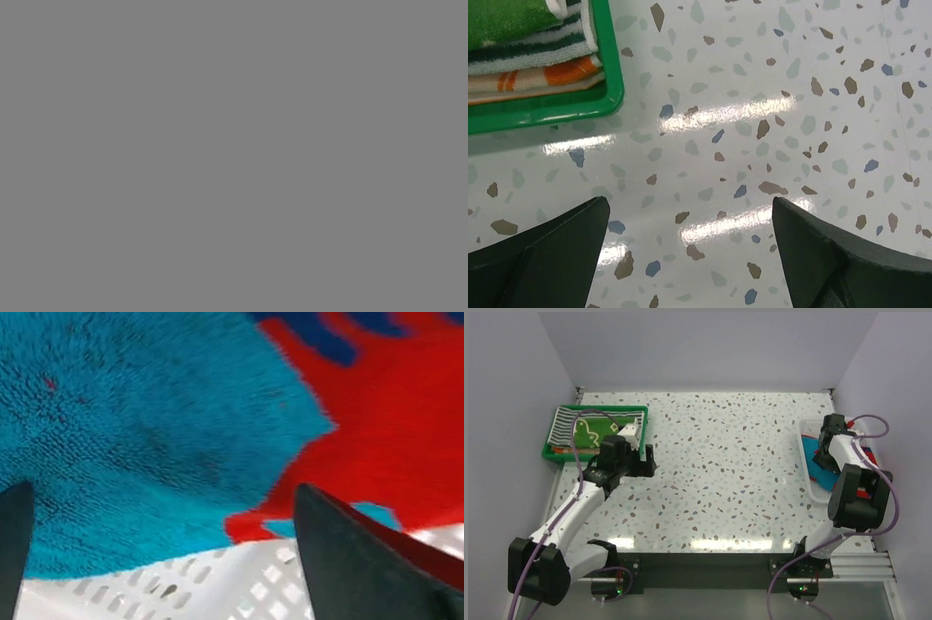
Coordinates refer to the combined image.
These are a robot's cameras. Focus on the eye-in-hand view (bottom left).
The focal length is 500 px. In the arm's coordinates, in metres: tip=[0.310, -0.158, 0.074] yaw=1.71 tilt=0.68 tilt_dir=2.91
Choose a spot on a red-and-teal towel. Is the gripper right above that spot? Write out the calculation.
Red-and-teal towel: at (68, 353)
Spot straight below the gripper: (152, 484)
Gap right in the image ≈ -0.025 m
Gap up in the image ≈ 0.043 m
Image right, in the arm's axes = (cos(yaw), sin(yaw)) = (cos(1.71), sin(1.71)) = (-0.139, 0.990)
Image up, in the arm's axes = (-sin(yaw), cos(yaw)) = (-0.990, -0.139)
Move = gap right × image right + gap up × image up = -0.025 × (-0.139, 0.990) + 0.043 × (-0.990, -0.139) = (-0.039, -0.031) m
Goal = tip + move = (0.310, -0.158) + (-0.039, -0.031) = (0.271, -0.189) m
Length of the move = √((-0.039)² + (-0.031)²) = 0.050 m
Lined up (within 0.02 m)? 0.050 ≥ 0.02, so no
